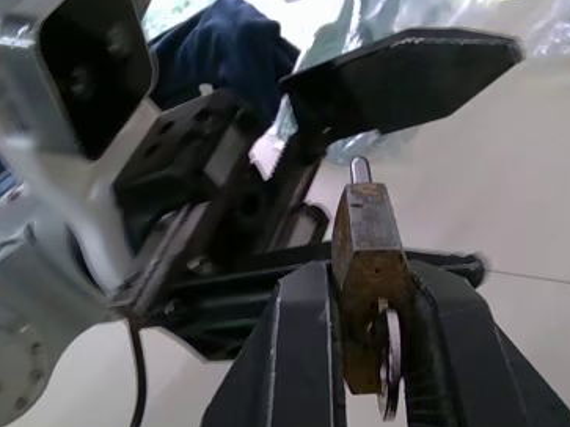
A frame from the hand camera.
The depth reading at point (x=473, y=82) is 7 in.
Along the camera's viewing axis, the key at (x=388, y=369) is 3 in out.
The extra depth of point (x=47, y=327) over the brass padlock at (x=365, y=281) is 5 in.
